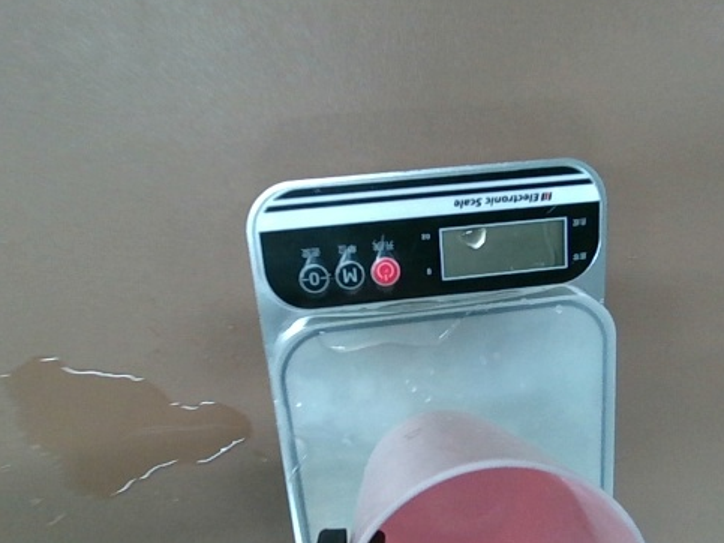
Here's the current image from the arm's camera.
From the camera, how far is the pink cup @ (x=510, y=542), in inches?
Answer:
8.4 inches
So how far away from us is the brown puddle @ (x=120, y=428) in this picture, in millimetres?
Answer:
266 millimetres
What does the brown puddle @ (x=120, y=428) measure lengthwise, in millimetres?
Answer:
89 millimetres
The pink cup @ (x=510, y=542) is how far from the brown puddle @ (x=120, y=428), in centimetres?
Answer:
17.9 centimetres
